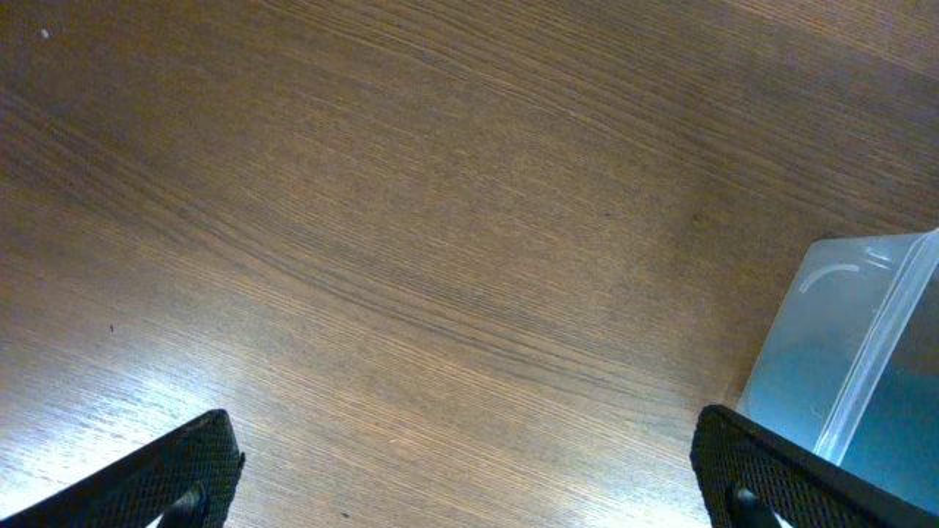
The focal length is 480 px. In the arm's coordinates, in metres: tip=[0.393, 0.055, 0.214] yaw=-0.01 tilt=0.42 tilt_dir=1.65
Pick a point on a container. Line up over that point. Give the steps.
Container: at (842, 386)
Spot straight below the gripper: (481, 302)
Gap right in the image ≈ 0.162 m
Gap up in the image ≈ -0.023 m
Image right, in the arm's axes = (cos(yaw), sin(yaw)) = (cos(-0.01), sin(-0.01)) = (1.000, -0.010)
Image up, in the arm's axes = (-sin(yaw), cos(yaw)) = (0.010, 1.000)
Move = gap right × image right + gap up × image up = 0.162 × (1.000, -0.010) + (-0.023) × (0.010, 1.000) = (0.162, -0.025) m
Goal = tip + move = (0.393, 0.055) + (0.162, -0.025) = (0.555, 0.030) m
Distance to move = √(0.162² + (-0.025)²) = 0.164 m
Lined up before moving (within 0.02 m)? 0.164 ≥ 0.02, so no
